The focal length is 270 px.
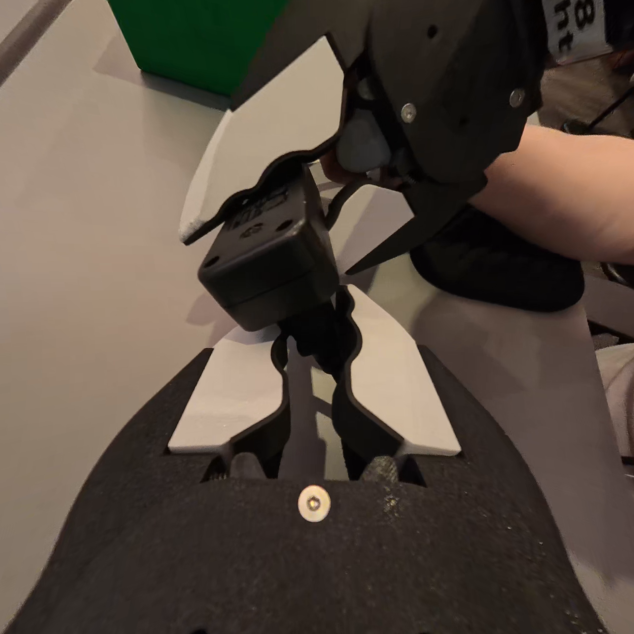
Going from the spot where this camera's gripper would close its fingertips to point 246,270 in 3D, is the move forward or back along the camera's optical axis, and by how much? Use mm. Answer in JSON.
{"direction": "back", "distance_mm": 69}

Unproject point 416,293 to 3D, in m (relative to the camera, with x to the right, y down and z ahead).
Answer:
(0.092, -0.022, 0.245)

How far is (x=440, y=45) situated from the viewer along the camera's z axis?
3.65 inches

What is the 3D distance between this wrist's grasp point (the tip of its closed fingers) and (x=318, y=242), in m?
0.07

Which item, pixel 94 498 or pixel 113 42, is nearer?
pixel 94 498

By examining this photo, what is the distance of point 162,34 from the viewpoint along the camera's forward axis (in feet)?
0.76

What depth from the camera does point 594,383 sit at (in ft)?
0.82

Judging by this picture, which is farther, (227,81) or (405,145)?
(227,81)

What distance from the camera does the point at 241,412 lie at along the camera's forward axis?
7.0 cm

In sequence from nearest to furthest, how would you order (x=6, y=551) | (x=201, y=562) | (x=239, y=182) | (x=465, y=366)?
1. (x=201, y=562)
2. (x=239, y=182)
3. (x=6, y=551)
4. (x=465, y=366)

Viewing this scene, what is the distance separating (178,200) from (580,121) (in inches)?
100.05

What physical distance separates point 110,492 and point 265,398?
0.04 m

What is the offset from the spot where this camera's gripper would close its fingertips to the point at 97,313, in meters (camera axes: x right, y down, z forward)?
(-0.155, 0.006, 0.044)

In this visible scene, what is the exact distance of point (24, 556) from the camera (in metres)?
0.14

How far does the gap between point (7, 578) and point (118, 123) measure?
329mm

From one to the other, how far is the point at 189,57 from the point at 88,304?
0.24 meters

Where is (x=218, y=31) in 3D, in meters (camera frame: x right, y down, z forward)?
(-0.082, -0.238, 0.222)

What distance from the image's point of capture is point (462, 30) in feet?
0.30

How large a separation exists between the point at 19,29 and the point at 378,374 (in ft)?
1.50

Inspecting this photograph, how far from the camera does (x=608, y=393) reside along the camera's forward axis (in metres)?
0.27

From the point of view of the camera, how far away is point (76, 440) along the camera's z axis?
0.16m

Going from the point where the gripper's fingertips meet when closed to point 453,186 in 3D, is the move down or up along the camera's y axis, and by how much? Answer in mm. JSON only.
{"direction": "up", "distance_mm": 49}

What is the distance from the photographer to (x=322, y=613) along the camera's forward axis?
3.8 centimetres

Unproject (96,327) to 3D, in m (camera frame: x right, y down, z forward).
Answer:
(-0.153, 0.007, 0.185)

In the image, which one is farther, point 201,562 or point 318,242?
point 318,242

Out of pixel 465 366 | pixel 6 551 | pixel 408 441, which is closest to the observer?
pixel 408 441

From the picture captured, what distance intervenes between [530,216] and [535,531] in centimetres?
27.1
